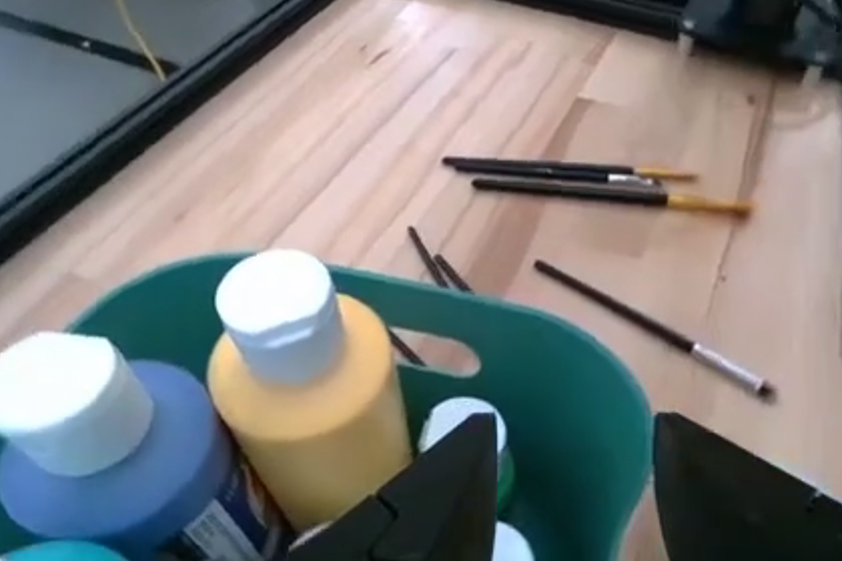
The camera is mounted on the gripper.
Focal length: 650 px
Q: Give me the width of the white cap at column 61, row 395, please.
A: Approx. 3.3 cm.
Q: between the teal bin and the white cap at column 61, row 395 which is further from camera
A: The teal bin.
